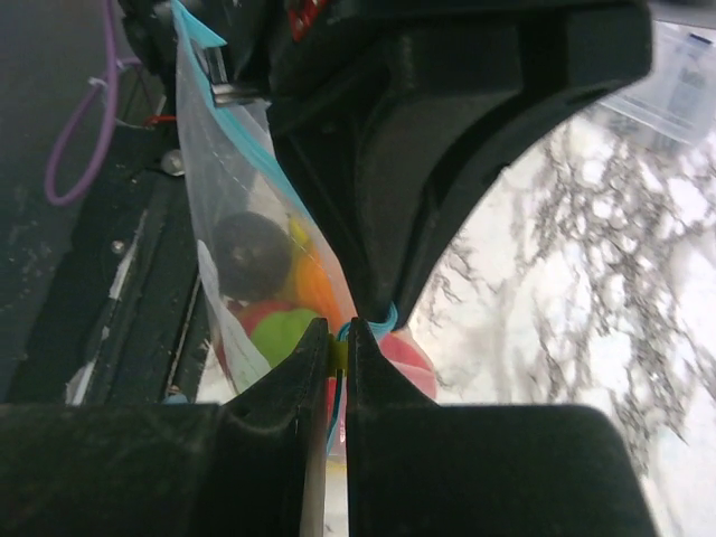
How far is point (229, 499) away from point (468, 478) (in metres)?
0.024

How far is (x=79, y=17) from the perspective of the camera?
50.5 cm

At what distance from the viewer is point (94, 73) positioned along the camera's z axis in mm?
478

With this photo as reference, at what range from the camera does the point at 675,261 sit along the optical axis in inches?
17.18

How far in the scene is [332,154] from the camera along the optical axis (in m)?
0.133

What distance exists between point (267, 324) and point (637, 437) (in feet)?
1.104

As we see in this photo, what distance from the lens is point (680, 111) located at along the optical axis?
1.483ft

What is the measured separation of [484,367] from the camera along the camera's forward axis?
389 mm

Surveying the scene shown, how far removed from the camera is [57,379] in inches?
14.35

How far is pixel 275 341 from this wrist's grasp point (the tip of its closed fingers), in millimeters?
102

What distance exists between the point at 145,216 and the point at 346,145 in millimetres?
355

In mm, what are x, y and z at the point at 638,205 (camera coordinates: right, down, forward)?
(292, -69, 457)

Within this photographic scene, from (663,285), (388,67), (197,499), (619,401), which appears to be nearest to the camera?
(197,499)

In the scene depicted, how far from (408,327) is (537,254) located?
150mm

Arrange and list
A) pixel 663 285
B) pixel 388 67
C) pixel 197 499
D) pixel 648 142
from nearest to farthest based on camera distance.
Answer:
pixel 197 499 → pixel 388 67 → pixel 663 285 → pixel 648 142

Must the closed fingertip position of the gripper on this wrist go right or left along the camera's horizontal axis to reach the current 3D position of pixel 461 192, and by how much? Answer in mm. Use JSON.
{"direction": "right", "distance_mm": 32}

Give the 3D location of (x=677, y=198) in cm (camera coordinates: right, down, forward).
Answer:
(33.8, -7.7, 46.3)

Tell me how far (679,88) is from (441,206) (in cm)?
50.5

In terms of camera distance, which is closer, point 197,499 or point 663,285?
point 197,499

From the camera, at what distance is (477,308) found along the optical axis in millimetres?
408

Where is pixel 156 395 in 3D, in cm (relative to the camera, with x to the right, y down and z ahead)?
(-17.3, 10.5, 36.8)

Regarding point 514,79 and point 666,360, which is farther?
point 666,360

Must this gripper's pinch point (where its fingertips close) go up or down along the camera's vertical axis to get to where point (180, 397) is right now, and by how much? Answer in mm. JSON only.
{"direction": "down", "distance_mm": 90}

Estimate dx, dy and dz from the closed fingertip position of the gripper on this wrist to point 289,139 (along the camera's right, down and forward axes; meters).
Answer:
(-0.016, -0.060, -0.014)

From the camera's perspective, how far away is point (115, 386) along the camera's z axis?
1.207 feet

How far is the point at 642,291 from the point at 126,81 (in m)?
0.584

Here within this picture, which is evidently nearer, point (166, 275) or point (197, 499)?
point (197, 499)
